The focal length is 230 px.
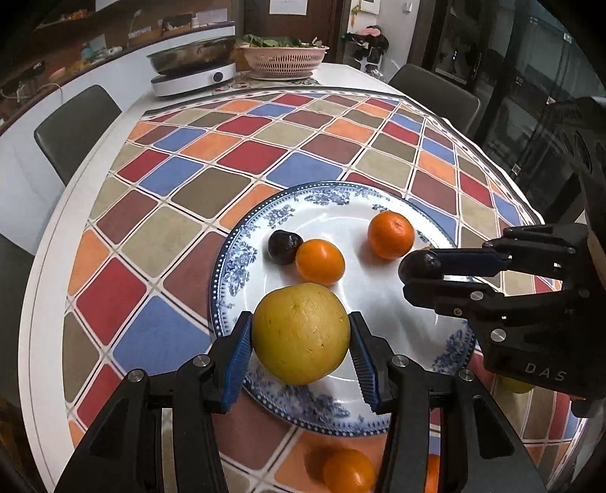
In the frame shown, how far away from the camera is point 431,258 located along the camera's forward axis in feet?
0.41

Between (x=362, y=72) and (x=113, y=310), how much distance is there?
106.3 cm

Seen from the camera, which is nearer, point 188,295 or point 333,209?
point 188,295

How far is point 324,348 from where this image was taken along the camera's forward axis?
0.09 meters

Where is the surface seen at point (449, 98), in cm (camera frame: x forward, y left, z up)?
(47.5, -45.5, 48.8)

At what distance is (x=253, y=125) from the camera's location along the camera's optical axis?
0.32 m

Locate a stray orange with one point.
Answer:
(349,470)

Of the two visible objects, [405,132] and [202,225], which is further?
[405,132]

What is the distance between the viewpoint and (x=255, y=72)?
48.4 centimetres

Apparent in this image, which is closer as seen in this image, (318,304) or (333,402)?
(318,304)

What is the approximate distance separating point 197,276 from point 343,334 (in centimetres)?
12.8

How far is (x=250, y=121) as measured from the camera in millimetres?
330

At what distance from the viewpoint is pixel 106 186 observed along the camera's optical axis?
236 mm

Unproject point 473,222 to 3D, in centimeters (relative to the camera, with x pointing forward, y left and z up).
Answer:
(23.7, -22.2, 4.6)

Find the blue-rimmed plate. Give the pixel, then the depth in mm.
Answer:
(235, 262), 170 mm

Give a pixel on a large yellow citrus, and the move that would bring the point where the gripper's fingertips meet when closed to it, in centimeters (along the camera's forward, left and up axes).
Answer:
[301,333], offset (-4.0, -0.1, 0.5)

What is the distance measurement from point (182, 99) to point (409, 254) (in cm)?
60.5

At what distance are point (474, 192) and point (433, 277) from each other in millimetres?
270

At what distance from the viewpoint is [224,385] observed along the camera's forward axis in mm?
66

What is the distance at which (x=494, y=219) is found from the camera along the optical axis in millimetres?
248
